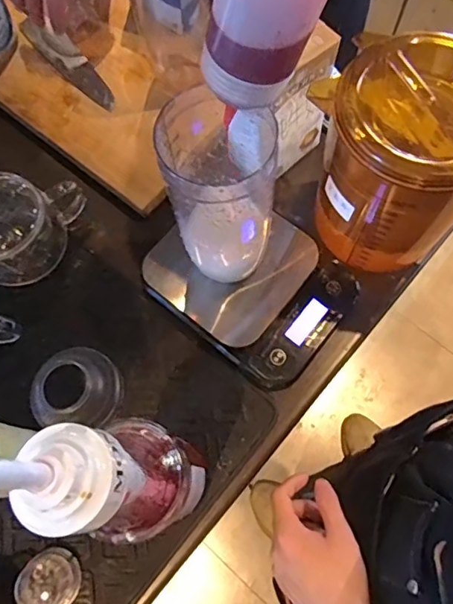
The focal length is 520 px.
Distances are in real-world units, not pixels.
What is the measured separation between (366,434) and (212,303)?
87.6 cm

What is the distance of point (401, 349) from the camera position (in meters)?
1.379

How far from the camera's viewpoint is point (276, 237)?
557 millimetres

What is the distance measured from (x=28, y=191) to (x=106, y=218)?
0.313 ft

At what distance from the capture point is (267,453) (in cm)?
52.6

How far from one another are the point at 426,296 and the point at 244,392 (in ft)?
3.425

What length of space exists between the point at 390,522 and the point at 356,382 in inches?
36.58

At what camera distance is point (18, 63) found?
0.634 metres

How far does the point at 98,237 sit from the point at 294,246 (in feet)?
0.726

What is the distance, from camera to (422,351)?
137.7 cm

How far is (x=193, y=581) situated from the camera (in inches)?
48.19

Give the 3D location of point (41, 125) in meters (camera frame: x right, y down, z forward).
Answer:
(-0.219, -0.210, 0.611)

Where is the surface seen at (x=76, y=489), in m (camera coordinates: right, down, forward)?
(-0.060, 0.075, 0.215)

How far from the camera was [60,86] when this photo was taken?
2.049 ft

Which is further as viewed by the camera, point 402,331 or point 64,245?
point 402,331

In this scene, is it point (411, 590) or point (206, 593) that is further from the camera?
point (206, 593)

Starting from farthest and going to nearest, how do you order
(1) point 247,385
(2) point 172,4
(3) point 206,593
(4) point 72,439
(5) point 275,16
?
(3) point 206,593
(2) point 172,4
(1) point 247,385
(5) point 275,16
(4) point 72,439

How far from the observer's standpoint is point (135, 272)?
1.918ft

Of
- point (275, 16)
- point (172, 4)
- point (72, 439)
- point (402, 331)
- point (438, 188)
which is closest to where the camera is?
point (72, 439)

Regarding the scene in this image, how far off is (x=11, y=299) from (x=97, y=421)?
164 mm

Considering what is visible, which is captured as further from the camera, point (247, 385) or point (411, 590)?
point (247, 385)

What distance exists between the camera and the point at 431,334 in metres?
1.391

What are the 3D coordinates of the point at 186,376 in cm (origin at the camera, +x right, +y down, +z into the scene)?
(-4.1, 7.6, 54.2)
